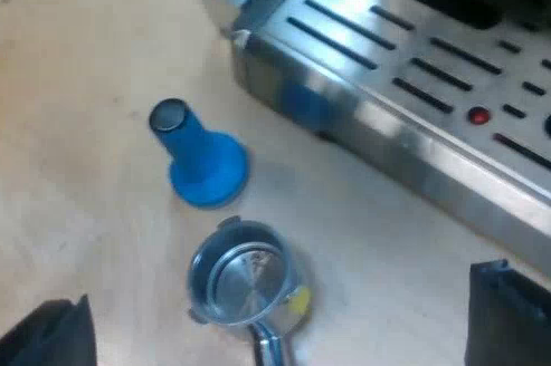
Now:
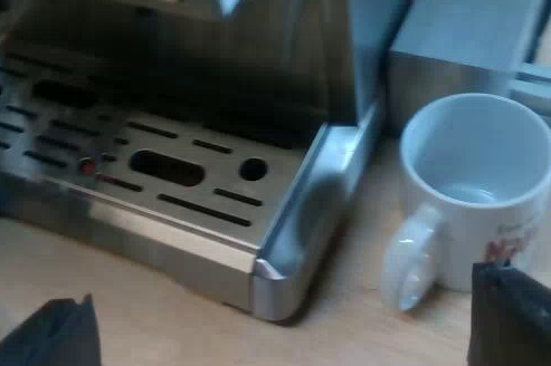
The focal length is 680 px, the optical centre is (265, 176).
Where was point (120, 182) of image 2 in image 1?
[529, 153]
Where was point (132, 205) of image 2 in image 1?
[547, 194]
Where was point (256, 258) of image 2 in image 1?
out of view
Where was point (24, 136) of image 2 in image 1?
[393, 55]
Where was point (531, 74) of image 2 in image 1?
out of view
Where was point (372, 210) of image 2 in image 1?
out of view
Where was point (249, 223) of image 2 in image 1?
out of view
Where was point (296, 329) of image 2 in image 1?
out of view
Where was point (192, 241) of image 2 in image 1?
out of view
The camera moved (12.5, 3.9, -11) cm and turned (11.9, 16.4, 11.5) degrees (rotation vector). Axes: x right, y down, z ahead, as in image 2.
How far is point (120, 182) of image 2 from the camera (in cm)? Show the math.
Same point in image 1: (529, 153)
Lens distortion: small
Without the rotation = (529, 153) rotated by (-11.9, -16.4, -11.5) degrees = (329, 262)
Shift in x = 329 − 120 = 209 px
Pixels from centre = 329 − 265 = 64 px
Depth = (focal length × move right − pixels from centre × move ahead) / shift = (680 × 12.5 − 64 × (-11)) / 209 = (8500 − (-704)) / 209 = 9204 / 209 = 44.0 cm
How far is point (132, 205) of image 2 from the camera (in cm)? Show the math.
Same point in image 1: (547, 194)
Lens distortion: small
Without the rotation = (547, 194) rotated by (-11.9, -16.4, -11.5) degrees = (354, 296)
Shift in x = 354 − 132 = 222 px
Pixels from centre = 354 − 265 = 89 px
Depth = (focal length × move right − pixels from centre × move ahead) / shift = (680 × 12.5 − 89 × (-11)) / 222 = (8500 − (-979)) / 222 = 9479 / 222 = 42.7 cm
